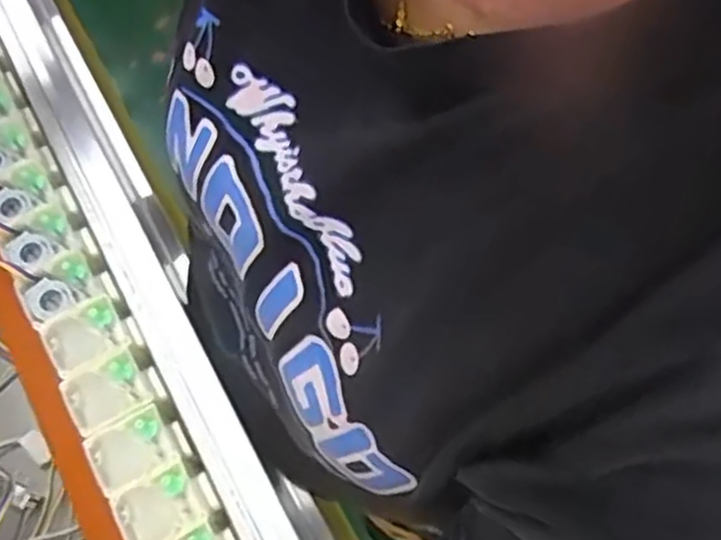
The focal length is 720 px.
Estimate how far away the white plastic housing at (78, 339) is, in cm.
43.0
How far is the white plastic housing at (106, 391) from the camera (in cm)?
42.1
